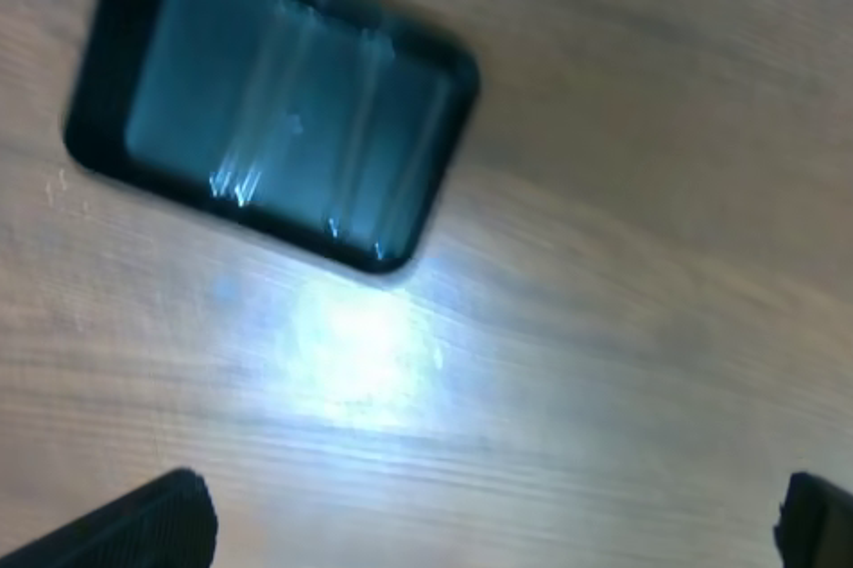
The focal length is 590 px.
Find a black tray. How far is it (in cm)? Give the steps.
Location: (267, 108)
Opposite edges: (91, 35), (444, 166)
Size in pixels = sqrt((444 - 91)^2 + (166 - 35)^2) = 377 px
Actual size ≈ 19.6 cm
Distance = focal length * actual size / size in pixels = 590 * 19.6 / 377 = 30.7 cm
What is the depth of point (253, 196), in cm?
33.2
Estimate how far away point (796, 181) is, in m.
0.378
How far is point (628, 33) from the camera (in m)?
0.345
